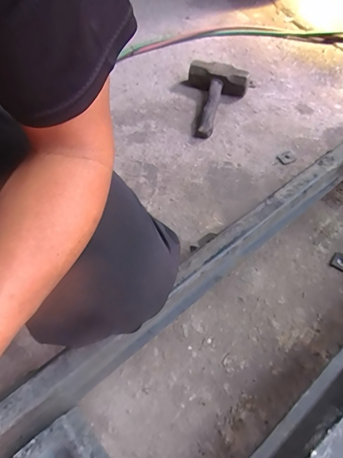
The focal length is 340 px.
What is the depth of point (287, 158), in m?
0.79
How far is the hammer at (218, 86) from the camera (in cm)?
86.7
